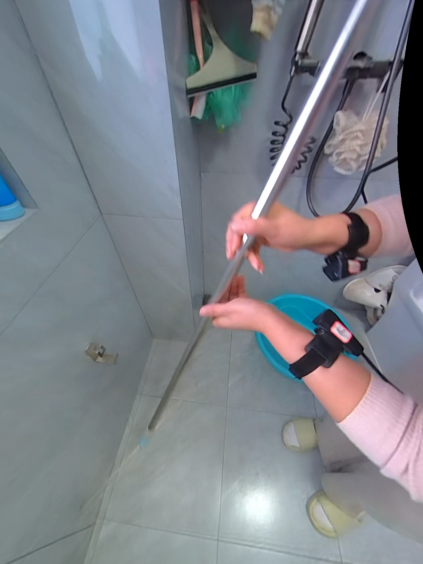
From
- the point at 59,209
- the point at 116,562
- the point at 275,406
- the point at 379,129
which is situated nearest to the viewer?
the point at 59,209

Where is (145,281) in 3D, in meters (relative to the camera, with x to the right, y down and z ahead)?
(-0.248, -0.003, 0.815)

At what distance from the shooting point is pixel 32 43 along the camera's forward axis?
357 millimetres

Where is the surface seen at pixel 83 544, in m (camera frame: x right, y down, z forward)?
(-0.394, 0.808, 0.668)

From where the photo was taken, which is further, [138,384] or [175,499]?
[138,384]

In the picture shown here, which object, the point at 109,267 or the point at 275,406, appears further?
the point at 275,406

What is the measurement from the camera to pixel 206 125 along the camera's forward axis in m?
0.660

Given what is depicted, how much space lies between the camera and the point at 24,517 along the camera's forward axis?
0.453m

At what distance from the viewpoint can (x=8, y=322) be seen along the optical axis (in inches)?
15.31

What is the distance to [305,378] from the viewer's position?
0.293 metres

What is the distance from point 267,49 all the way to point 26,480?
3.772ft

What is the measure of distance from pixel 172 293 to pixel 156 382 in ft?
1.754

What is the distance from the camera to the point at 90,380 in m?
0.655

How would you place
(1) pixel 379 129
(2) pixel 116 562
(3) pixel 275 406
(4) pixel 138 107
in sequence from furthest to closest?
(3) pixel 275 406 > (2) pixel 116 562 > (1) pixel 379 129 > (4) pixel 138 107

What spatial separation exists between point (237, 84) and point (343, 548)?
1.459 meters

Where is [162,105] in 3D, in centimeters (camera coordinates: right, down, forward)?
(-9.8, -35.2, 43.3)

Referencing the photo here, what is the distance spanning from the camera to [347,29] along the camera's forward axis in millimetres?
192

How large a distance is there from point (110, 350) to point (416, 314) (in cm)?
127.0

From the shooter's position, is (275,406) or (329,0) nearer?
(329,0)

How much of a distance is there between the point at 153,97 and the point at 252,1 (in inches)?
12.88

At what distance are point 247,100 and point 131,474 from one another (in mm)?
1329

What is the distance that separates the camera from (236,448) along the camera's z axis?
2.911 feet

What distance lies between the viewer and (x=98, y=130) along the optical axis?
0.463m
